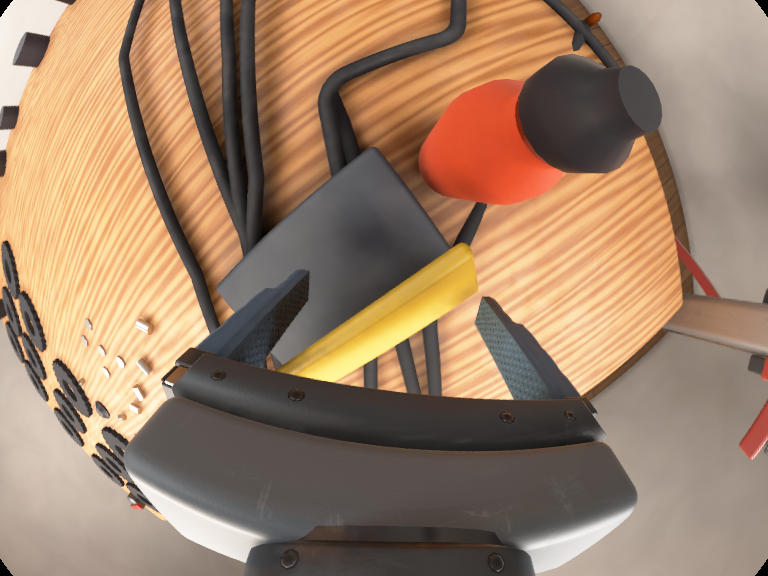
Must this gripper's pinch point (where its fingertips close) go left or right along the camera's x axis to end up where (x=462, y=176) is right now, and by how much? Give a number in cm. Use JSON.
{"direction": "right", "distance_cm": 2.9}

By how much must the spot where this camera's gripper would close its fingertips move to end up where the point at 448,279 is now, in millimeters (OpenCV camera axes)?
(18, -11, -97)

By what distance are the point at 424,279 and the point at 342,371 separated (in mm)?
136

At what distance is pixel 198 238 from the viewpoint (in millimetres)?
264

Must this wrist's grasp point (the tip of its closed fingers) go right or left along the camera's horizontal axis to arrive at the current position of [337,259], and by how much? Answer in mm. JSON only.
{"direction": "left", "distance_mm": 46}

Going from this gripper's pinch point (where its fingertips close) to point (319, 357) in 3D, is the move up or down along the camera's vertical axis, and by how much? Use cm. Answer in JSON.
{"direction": "down", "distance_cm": 2.2}

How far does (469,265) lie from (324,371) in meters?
0.10

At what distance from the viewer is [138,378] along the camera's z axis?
0.35m

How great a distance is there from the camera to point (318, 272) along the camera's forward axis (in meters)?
0.23

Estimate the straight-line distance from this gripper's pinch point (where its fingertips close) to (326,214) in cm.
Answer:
8.5

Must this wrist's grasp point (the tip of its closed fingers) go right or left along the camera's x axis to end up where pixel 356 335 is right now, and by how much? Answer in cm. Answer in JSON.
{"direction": "left", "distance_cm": 1.9}

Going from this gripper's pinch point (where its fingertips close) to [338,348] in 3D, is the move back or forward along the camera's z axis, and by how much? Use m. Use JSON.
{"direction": "back", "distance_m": 0.092}

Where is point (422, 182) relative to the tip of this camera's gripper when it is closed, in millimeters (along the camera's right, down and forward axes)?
(27, -102, 33)

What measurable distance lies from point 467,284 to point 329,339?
0.08 meters

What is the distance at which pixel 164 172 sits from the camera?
0.780 ft

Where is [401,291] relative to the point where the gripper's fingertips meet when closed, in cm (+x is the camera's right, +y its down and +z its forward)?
(-0.1, -0.6, -10.1)

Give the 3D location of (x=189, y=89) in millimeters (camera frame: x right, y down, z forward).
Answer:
(-197, -201, 188)

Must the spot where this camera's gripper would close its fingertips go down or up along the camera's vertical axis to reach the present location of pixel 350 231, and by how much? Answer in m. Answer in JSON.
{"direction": "up", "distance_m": 0.052}

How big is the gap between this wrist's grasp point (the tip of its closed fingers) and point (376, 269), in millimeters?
35

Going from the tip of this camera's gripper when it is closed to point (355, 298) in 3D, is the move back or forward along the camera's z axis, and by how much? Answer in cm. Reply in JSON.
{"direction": "forward", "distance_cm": 3.2}
